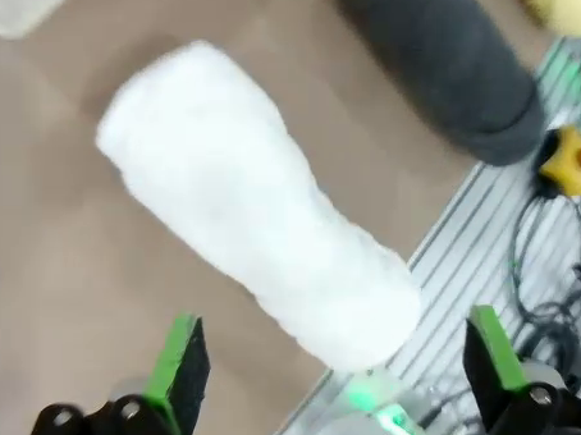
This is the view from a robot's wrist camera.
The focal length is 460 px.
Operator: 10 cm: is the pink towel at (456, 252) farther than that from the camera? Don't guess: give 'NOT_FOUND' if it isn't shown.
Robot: NOT_FOUND
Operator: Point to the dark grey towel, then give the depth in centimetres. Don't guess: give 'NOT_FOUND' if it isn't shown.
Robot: (440, 37), 27.3 cm
